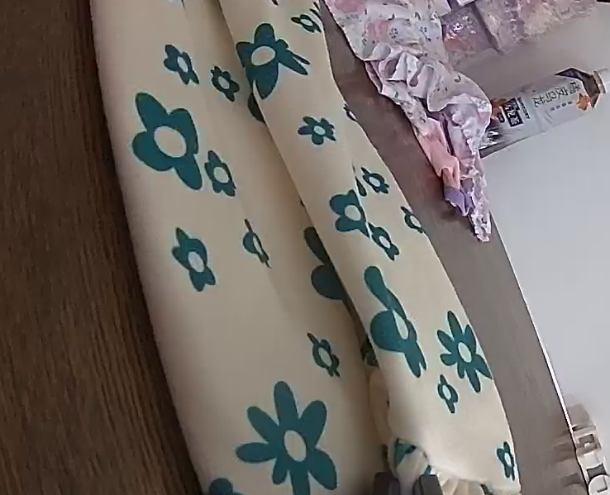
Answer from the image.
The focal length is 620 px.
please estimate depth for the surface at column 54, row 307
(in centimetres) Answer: Approximately 11.2cm.
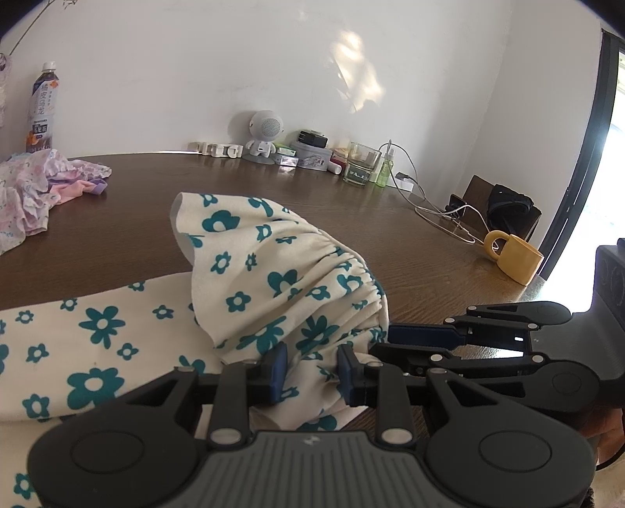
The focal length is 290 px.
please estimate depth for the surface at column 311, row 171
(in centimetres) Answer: Approximately 72.1cm.
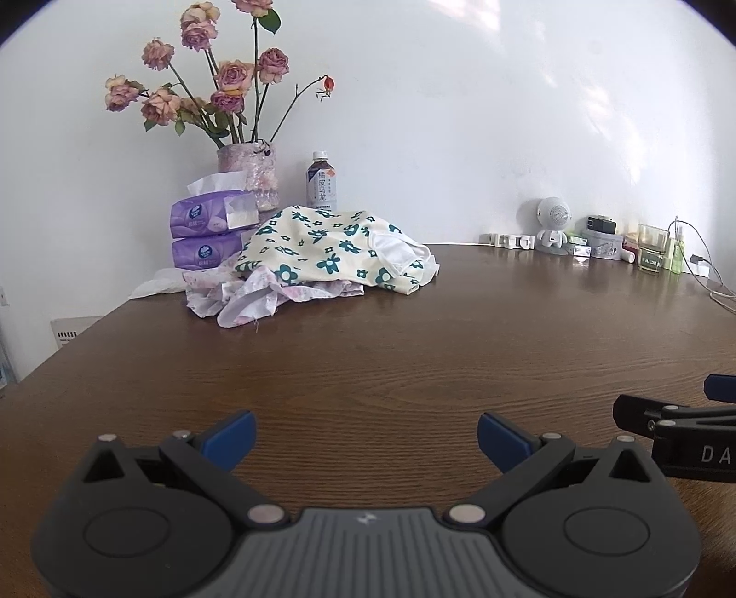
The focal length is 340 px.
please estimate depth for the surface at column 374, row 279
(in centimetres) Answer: Approximately 43.4cm.
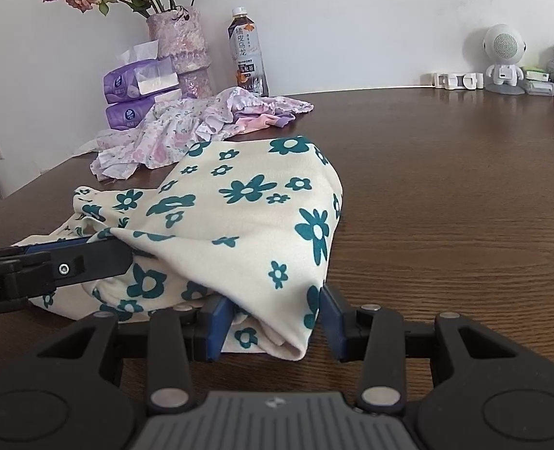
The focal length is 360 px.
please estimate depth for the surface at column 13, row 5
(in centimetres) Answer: Approximately 87.0cm.
